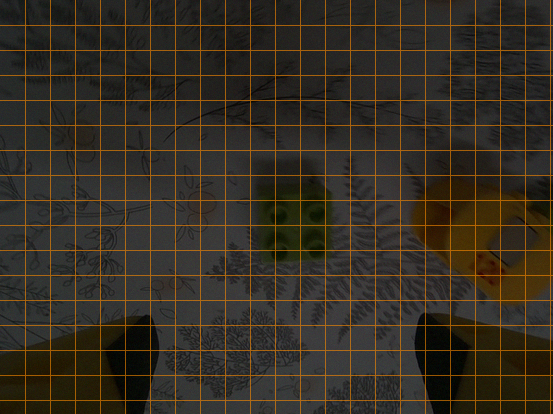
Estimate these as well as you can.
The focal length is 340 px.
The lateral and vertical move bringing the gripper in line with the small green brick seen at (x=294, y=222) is 0.4 centimetres to the right and 0.4 centimetres up.
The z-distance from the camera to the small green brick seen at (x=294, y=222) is 14.2 centimetres.
